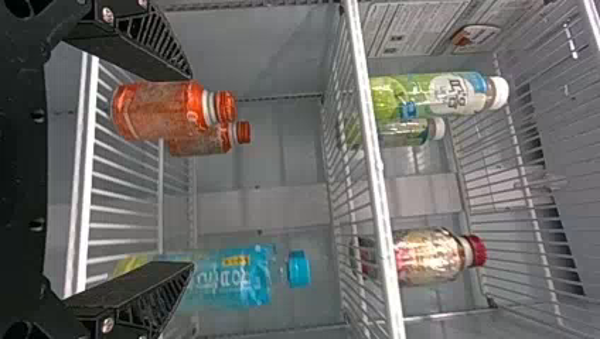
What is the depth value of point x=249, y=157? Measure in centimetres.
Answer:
66.6 centimetres.
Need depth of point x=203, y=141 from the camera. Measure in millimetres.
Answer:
476 millimetres.
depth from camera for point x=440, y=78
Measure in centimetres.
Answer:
35.2 centimetres.
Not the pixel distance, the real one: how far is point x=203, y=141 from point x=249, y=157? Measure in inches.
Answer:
7.7 inches.
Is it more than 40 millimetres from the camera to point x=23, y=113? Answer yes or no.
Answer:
Yes.
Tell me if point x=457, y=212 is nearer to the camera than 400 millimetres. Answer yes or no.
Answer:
No.
